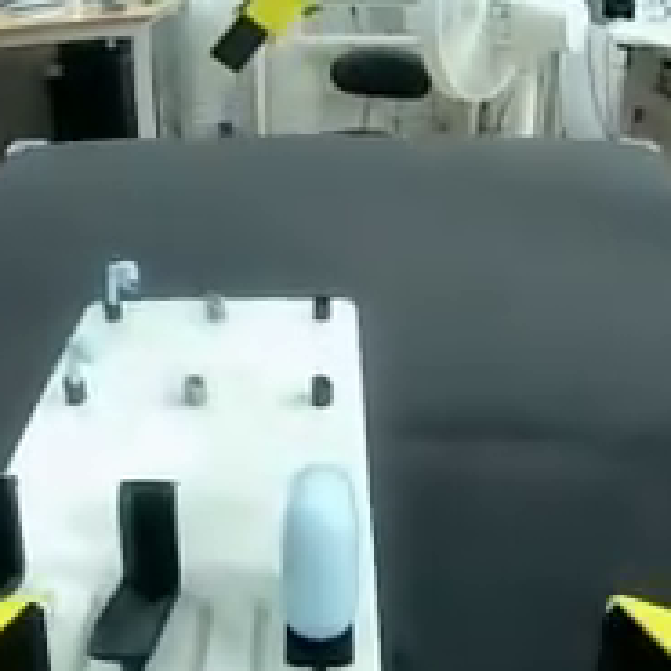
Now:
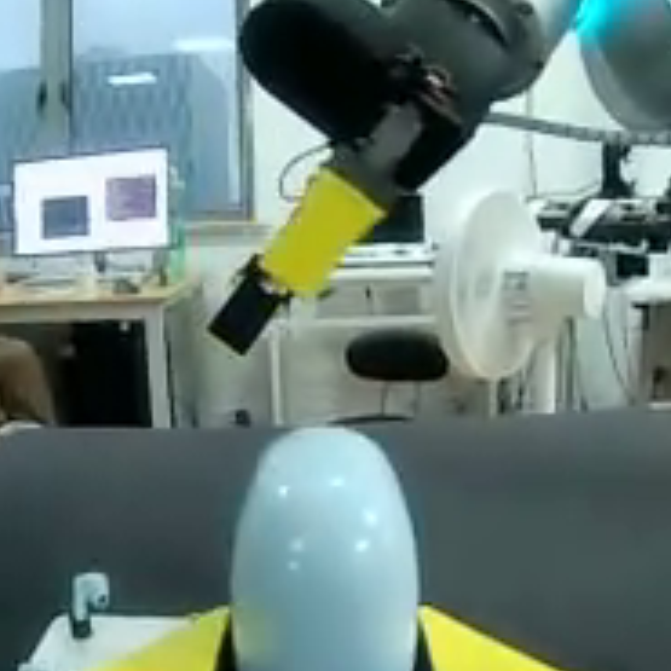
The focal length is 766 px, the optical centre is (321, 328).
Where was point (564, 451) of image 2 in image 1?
[532, 185]
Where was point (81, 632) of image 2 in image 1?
[113, 316]
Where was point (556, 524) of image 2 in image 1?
[519, 234]
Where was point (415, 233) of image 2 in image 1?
out of view
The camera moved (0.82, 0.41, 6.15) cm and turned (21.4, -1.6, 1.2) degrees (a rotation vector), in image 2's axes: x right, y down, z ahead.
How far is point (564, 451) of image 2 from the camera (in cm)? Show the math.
Match in image 1: (532, 185)
Lens distortion: too large to triangulate
Depth by eye ≈ 60.5 cm
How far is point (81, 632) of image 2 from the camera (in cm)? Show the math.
Match in image 1: (113, 316)
Lens distortion: too large to triangulate
Depth by eye ≈ 33.7 cm
